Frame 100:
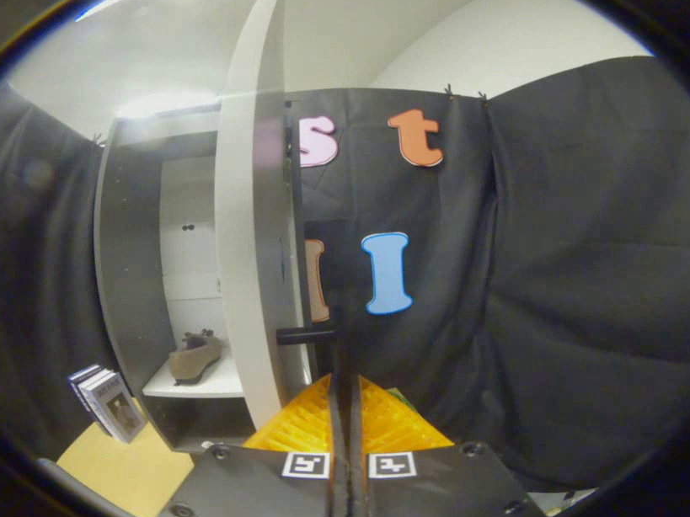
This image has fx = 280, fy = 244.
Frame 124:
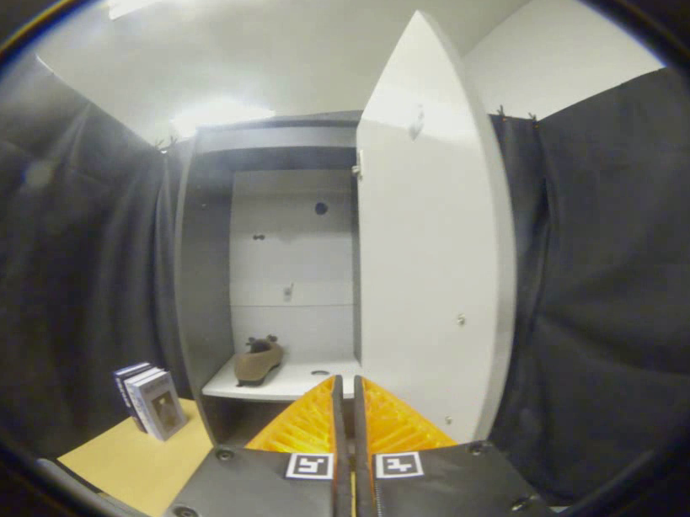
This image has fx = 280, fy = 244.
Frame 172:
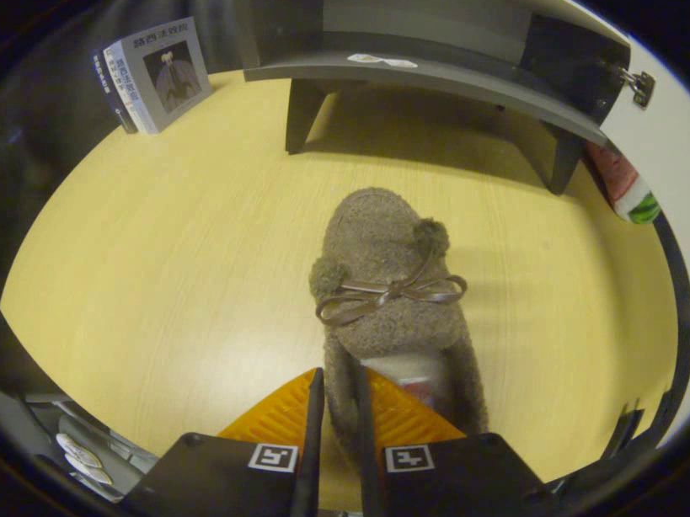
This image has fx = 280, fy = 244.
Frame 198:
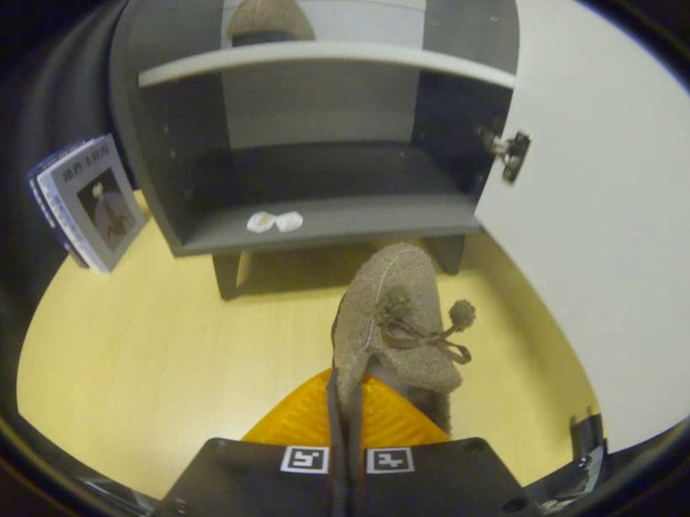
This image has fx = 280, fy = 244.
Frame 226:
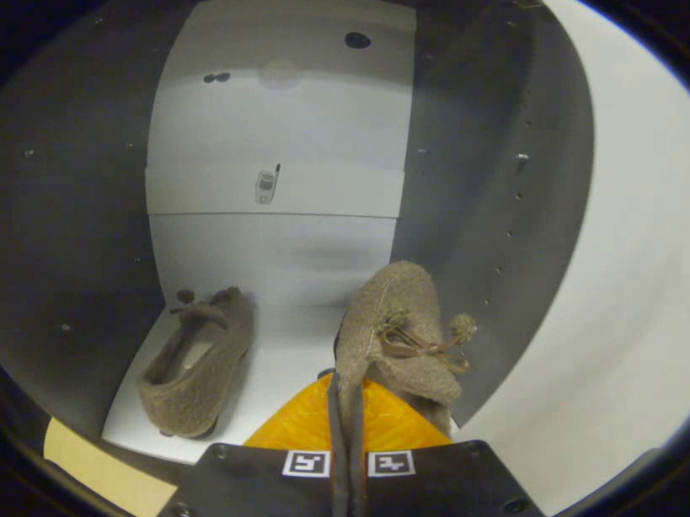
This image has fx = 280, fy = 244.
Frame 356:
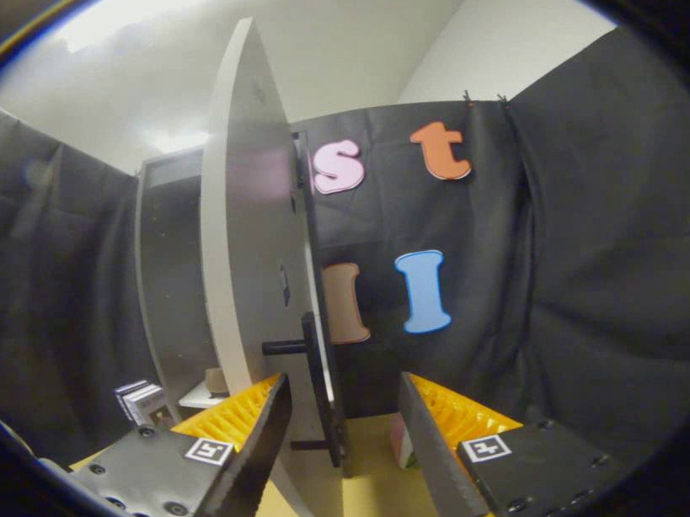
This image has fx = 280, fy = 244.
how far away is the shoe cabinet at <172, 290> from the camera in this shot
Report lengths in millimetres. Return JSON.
{"estimate_mm": 567}

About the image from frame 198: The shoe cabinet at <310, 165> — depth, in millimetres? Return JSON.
{"estimate_mm": 395}

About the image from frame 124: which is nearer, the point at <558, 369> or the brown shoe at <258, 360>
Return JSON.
{"estimate": "brown shoe at <258, 360>"}

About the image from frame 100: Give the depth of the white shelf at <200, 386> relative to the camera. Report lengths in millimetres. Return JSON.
{"estimate_mm": 436}

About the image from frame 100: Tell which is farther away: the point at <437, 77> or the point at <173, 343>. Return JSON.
{"estimate": "point at <437, 77>"}

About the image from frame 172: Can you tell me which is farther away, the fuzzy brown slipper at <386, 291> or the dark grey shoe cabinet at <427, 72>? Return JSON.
{"estimate": "dark grey shoe cabinet"}

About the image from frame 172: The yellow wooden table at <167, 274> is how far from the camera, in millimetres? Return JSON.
{"estimate_mm": 196}

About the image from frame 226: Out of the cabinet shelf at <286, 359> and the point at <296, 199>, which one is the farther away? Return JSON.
{"estimate": "point at <296, 199>"}

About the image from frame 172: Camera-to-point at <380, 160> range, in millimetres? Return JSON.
{"estimate_mm": 273}

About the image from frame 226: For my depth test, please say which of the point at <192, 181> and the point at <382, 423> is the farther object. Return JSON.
{"estimate": "point at <192, 181>"}

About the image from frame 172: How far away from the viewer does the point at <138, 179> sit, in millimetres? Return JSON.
{"estimate_mm": 258}

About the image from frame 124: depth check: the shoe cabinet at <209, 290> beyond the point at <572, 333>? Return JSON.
{"estimate": false}

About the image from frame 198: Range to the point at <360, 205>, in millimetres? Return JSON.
{"estimate_mm": 303}

